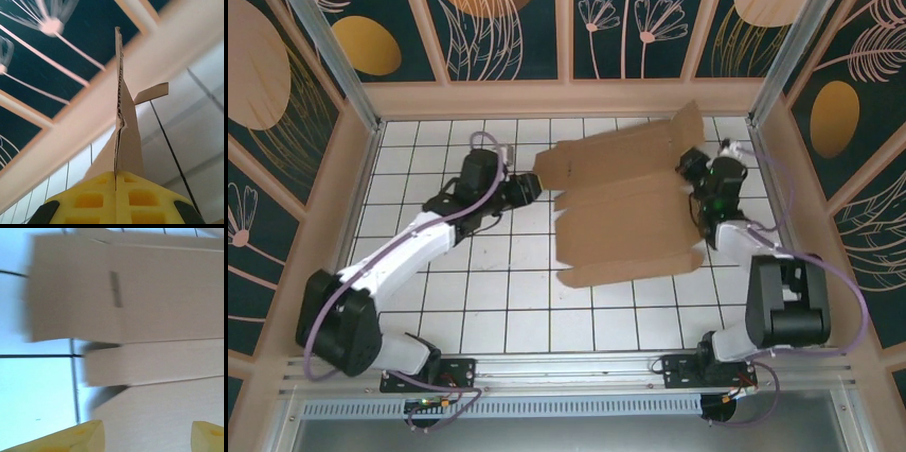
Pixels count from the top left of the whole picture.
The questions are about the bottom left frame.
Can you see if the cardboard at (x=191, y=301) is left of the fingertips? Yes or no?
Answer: No.
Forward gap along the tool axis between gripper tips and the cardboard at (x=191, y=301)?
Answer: 257 millimeters ahead.
